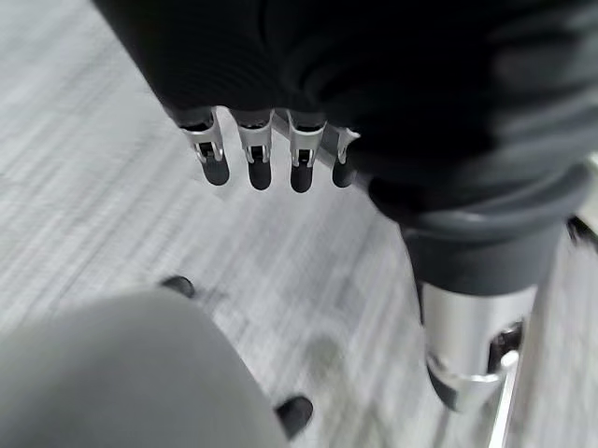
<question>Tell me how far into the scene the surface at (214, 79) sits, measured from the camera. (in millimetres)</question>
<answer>79 millimetres</answer>
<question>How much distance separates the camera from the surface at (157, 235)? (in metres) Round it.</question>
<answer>0.60 metres</answer>
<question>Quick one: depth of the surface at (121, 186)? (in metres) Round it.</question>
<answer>0.60 metres</answer>
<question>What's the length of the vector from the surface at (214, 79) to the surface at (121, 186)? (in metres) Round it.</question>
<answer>0.63 metres</answer>
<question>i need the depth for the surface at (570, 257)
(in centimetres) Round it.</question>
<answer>102 centimetres</answer>
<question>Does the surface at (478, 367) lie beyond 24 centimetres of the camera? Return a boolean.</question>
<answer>false</answer>
